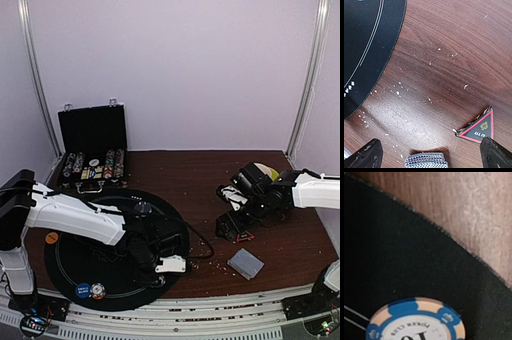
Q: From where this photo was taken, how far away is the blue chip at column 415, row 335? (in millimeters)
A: 90
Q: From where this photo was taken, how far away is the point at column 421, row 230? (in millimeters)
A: 76
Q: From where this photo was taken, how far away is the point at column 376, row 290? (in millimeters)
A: 83
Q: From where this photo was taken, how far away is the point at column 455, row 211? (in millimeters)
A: 76
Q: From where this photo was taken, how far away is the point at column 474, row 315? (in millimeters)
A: 91
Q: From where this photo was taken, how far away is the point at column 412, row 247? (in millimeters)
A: 78
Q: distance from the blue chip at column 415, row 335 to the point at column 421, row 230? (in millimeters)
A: 43
